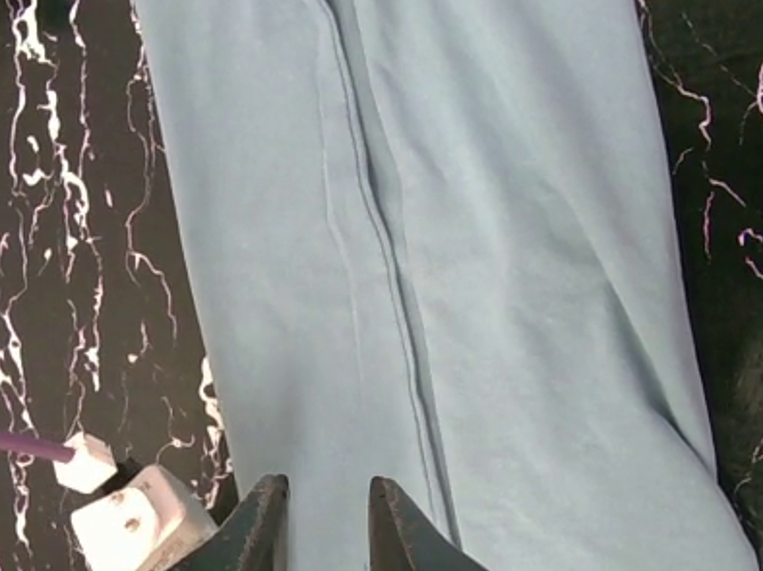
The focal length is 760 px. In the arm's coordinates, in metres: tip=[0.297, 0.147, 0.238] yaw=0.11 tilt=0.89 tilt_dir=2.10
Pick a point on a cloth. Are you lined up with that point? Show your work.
Cloth: at (411, 119)
Where the gripper would land if it went straight down: (546, 398)
Gap right in the picture ≈ -0.062 m
Gap up in the picture ≈ 0.131 m
Picture right, in the arm's axes = (cos(yaw), sin(yaw)) = (cos(0.11), sin(0.11)) = (0.994, 0.110)
Picture up, in the arm's axes = (-sin(yaw), cos(yaw)) = (-0.110, 0.994)
Move = gap right * picture right + gap up * picture up = -0.062 * (0.994, 0.110) + 0.131 * (-0.110, 0.994) = (-0.076, 0.123) m
Goal = tip + move = (0.297, 0.147) + (-0.076, 0.123) = (0.221, 0.270) m
Distance to move = sqrt((-0.076)^2 + 0.123^2) = 0.145 m
Lined up (within 0.02 m)? 0.145 >= 0.02, so no
